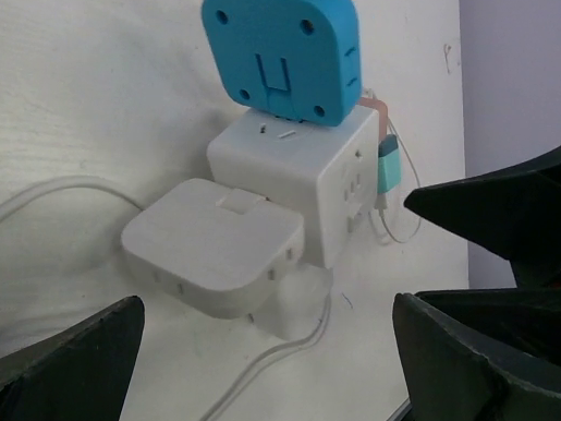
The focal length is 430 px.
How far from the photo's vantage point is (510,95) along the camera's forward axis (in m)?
0.72

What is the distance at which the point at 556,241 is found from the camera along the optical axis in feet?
0.75

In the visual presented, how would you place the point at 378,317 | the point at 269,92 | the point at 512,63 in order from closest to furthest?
the point at 269,92, the point at 378,317, the point at 512,63

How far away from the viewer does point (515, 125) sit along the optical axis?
0.71 meters

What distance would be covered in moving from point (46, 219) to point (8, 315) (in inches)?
1.44

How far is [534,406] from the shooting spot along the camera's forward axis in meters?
0.06

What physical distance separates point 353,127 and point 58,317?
142 mm

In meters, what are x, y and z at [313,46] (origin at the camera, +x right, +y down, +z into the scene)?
(0.012, -0.059, 0.154)

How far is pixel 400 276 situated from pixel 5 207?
1.250ft

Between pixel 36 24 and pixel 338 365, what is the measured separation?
293mm

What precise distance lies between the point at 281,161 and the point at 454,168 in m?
0.56

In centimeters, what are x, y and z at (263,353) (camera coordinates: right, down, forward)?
(-1.1, 8.9, 26.0)

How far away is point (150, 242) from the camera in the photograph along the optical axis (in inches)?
6.51

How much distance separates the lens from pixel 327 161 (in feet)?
0.55

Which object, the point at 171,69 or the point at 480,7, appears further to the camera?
the point at 480,7

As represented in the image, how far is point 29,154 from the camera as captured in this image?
159mm

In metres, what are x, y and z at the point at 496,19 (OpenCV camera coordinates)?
(0.373, -0.330, 0.733)

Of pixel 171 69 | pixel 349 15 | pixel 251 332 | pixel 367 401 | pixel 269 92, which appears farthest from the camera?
pixel 367 401

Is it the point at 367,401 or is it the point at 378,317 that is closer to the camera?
the point at 367,401

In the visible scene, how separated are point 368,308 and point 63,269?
282 millimetres

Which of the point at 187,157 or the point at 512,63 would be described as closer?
the point at 187,157

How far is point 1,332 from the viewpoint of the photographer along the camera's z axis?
0.482 ft

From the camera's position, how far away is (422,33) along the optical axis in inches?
21.50
